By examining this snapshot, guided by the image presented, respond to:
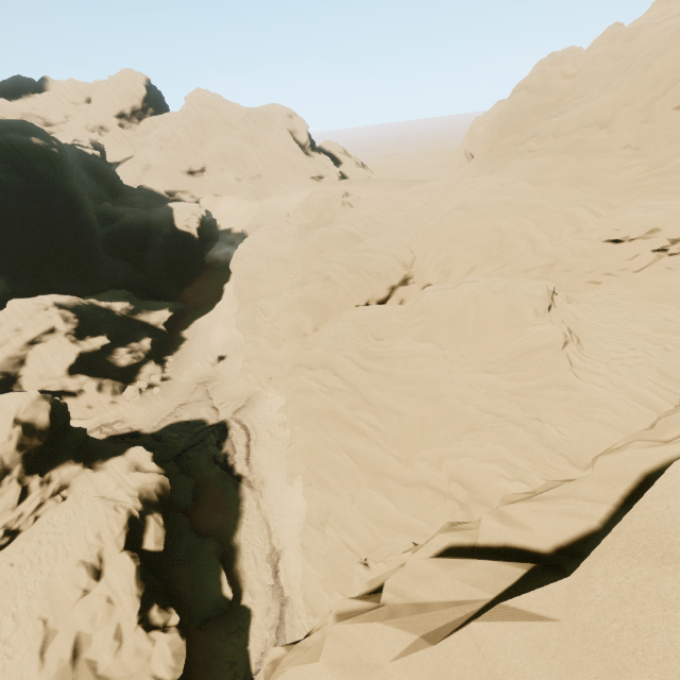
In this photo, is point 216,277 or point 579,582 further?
point 216,277

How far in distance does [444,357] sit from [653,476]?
1243cm

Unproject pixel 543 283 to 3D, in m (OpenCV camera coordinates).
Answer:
(10.42, -2.91, 17.41)

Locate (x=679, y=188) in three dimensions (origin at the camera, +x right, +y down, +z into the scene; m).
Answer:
(18.36, -8.19, 18.39)

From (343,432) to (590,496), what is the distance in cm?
1481

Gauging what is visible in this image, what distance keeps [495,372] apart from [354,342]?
9.34 metres

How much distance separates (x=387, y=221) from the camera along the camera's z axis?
116 ft

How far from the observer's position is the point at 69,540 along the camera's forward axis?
1800cm

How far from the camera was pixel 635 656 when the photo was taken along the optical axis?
2344 millimetres

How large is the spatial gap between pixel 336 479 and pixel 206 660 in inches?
441

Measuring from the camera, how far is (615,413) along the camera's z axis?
12.5m

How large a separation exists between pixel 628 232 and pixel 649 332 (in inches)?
254

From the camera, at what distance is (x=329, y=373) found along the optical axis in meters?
22.2

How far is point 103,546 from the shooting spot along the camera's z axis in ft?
59.7

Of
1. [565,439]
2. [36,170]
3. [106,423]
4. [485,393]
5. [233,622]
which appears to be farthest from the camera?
[36,170]

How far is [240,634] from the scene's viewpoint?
744 inches

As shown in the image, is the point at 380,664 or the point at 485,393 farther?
the point at 485,393

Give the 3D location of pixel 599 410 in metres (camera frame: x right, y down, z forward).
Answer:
(9.66, 2.63, 12.65)

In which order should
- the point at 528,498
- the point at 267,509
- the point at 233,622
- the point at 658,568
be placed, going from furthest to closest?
the point at 267,509, the point at 233,622, the point at 528,498, the point at 658,568

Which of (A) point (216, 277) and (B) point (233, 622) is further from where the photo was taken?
(A) point (216, 277)

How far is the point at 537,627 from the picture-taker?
9.36 feet

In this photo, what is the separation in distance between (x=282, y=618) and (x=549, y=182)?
31.2 m

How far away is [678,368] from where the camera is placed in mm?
13945
